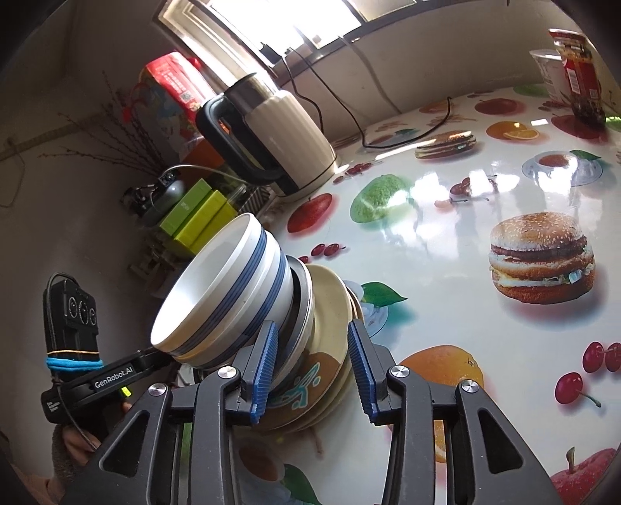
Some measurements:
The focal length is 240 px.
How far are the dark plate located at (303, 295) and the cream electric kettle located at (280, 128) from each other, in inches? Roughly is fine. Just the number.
12
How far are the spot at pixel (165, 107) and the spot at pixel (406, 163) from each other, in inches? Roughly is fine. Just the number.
24
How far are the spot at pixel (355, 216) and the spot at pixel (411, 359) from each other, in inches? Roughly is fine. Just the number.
7
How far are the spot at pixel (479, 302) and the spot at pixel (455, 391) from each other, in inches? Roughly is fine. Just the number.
4
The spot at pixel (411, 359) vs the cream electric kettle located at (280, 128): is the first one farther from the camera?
no
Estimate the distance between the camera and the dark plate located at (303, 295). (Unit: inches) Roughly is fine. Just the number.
6
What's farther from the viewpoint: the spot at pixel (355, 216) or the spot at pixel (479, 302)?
spot at pixel (355, 216)
